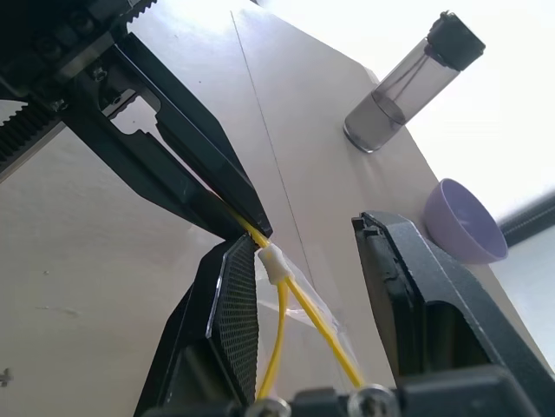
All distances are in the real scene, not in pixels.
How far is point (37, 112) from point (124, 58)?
0.090ft

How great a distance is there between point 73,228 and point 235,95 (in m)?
0.246

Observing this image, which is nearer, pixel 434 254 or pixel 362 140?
pixel 434 254

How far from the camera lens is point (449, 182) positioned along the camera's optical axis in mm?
501

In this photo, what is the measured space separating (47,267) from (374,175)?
431 mm

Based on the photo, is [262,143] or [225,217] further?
[262,143]

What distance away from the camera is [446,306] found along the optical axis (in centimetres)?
5.8

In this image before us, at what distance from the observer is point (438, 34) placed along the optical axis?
1.322 ft

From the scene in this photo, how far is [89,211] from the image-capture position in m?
0.222

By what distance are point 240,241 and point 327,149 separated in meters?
0.397

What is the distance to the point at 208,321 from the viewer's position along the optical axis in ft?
0.210

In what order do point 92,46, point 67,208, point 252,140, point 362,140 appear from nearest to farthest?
1. point 92,46
2. point 67,208
3. point 252,140
4. point 362,140

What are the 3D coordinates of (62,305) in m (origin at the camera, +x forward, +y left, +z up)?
(0.183, 0.114, -0.053)

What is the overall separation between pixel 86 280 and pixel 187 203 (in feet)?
0.455

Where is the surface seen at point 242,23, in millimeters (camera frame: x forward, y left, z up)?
(523, 47, 280)

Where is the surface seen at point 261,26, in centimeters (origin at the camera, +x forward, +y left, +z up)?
(56.7, 1.9, 29.9)

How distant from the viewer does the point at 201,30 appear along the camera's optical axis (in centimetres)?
43.5

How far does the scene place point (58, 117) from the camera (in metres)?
0.093

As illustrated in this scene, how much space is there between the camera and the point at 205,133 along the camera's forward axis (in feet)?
0.336

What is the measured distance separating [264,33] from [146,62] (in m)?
0.517

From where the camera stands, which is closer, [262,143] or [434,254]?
[434,254]

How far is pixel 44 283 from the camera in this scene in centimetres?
18.4

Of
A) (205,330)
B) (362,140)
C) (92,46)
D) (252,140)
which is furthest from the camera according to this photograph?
(362,140)
